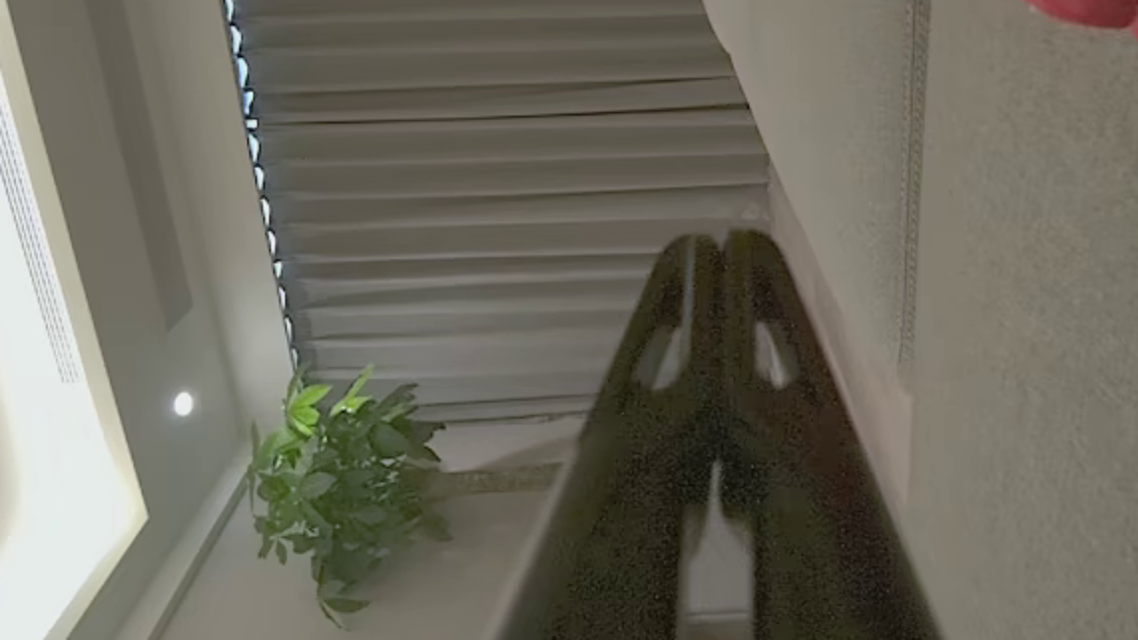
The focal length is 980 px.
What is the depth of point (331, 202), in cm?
397.2
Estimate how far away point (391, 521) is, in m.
3.479
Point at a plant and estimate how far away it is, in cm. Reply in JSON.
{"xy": [341, 467], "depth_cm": 340.9}
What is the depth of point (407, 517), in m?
3.647
